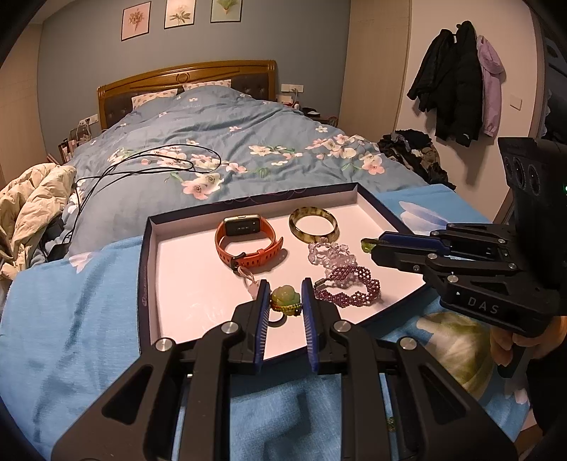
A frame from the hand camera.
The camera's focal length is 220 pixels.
Prompt: How far is the spot at (301,370) beyond the spot at (338,324) as seen from the camera (millimeters)?
Response: My estimate is 66 mm.

Prompt: How far is the spot at (332,59) beyond the spot at (417,176) as seen from the camera (millimeters)?
Response: My estimate is 1233 mm.

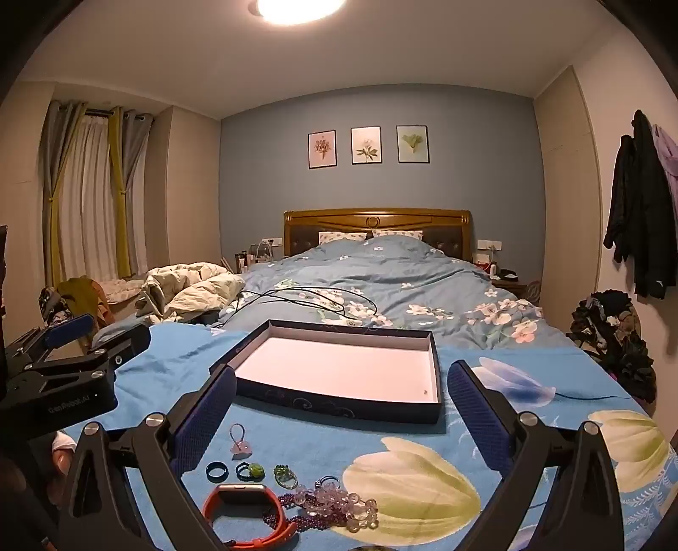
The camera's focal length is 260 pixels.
Prompt: How far is the spot at (414,242) beyond the spot at (353,424) as seen from the camera (millimeters)?
Response: My estimate is 1773 mm.

